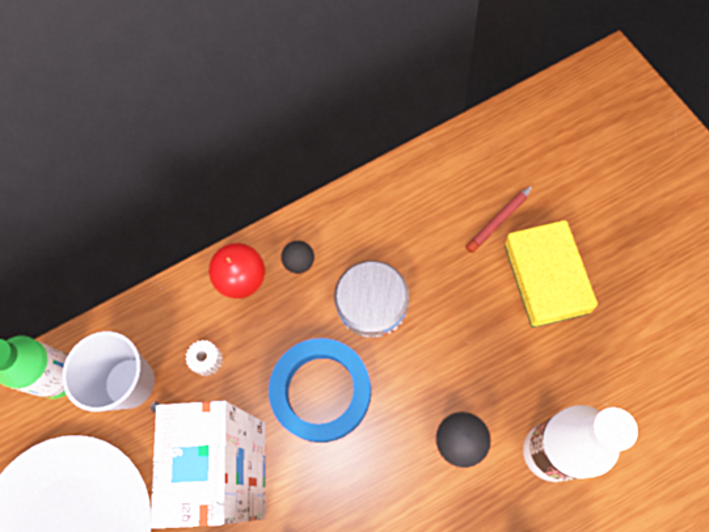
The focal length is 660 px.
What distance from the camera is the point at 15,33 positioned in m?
0.795

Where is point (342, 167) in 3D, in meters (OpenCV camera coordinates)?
(-0.027, -0.224, 1.488)

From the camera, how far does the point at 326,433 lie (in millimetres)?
700

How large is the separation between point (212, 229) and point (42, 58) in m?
0.628

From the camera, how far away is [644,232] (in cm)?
77.3

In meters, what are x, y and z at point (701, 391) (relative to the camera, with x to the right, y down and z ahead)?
(0.372, 0.134, 0.707)

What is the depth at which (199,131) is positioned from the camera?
112.9cm

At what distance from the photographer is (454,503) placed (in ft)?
2.259

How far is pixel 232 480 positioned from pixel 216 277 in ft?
0.801

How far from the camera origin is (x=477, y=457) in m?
0.659

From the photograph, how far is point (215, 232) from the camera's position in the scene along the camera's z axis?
1452 millimetres

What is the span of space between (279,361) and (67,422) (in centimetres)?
26.0

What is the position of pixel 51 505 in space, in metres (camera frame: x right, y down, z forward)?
(-0.334, 0.264, 0.717)

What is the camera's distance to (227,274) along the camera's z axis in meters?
0.735

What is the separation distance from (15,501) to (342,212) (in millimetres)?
494

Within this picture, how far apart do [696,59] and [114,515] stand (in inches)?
61.44

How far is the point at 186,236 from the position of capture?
140.4cm

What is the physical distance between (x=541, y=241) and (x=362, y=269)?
205 mm
